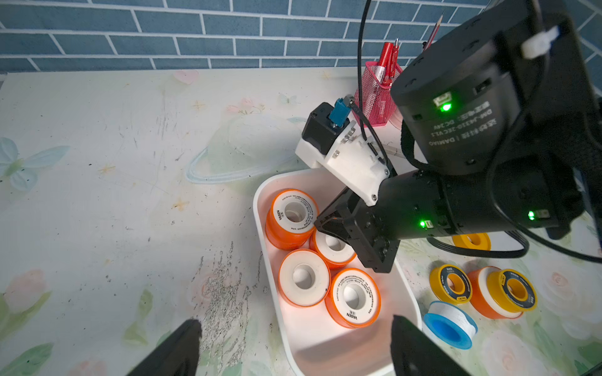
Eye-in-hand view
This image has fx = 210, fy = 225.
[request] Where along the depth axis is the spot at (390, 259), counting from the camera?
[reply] The camera is 215 millimetres from the spot at (390, 259).
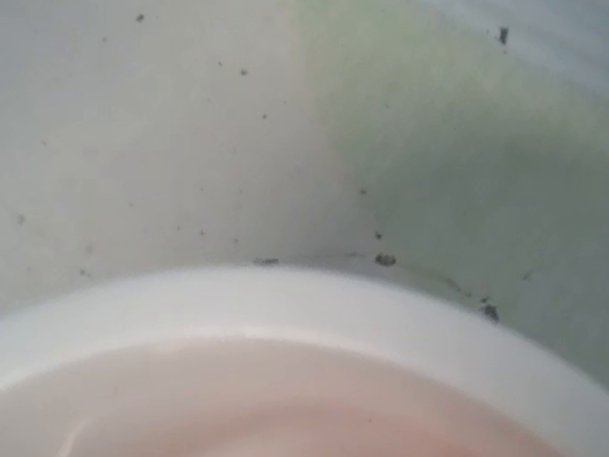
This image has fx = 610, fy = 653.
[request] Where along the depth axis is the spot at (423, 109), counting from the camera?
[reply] The camera is 125 millimetres from the spot at (423, 109).
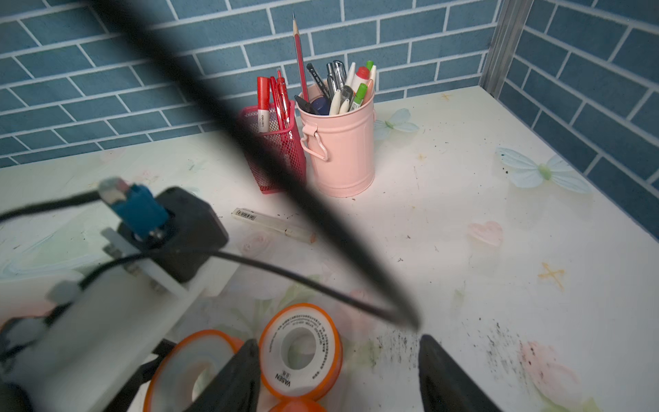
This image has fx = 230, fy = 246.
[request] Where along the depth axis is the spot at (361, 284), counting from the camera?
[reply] The camera is 254 millimetres from the spot at (361, 284).
